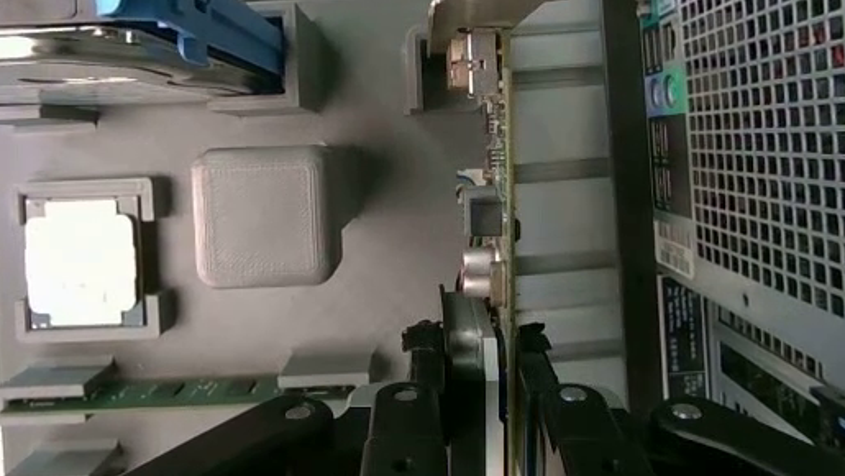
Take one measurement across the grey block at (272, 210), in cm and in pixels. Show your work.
True size ~ 2.9 cm
Edge pixels: (270, 147), (275, 287)
Size in pixels = sqrt((275 - 270)**2 + (287 - 147)**2) = 140 px
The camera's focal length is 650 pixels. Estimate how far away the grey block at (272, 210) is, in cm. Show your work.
Distance from the camera = focal length * true size / size in pixels = 650 * 2.9 / 140 = 13.5 cm
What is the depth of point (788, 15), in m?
0.159
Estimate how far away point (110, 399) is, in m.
0.251
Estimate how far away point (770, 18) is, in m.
0.166
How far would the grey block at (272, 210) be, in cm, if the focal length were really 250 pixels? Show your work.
Distance from the camera = focal length * true size / size in pixels = 250 * 2.9 / 140 = 5.2 cm
